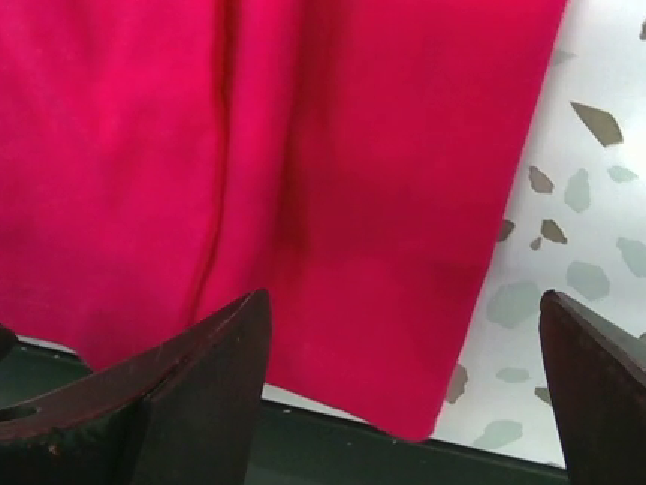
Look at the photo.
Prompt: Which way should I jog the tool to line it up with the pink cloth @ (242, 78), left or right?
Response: left

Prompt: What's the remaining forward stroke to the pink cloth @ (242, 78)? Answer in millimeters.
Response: 66 mm

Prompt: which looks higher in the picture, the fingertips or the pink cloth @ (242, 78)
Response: the pink cloth @ (242, 78)

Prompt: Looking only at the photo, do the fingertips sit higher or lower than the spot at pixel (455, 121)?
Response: lower

